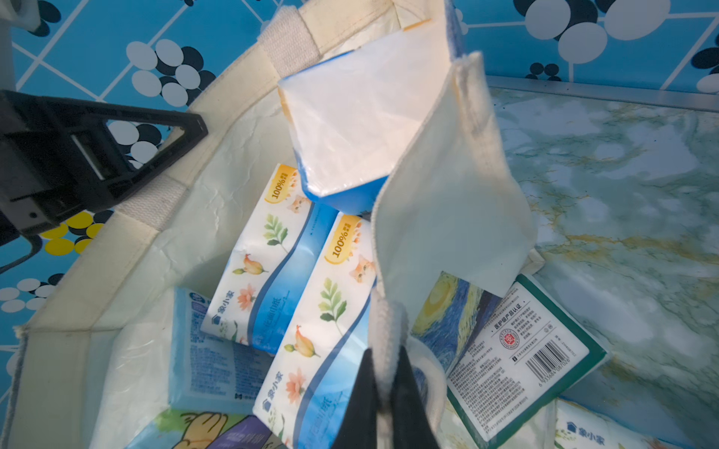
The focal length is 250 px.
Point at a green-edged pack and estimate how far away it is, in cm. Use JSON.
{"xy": [518, 357], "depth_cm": 23.7}
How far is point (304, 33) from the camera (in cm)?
19.0
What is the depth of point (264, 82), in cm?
21.1
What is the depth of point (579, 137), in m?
0.337
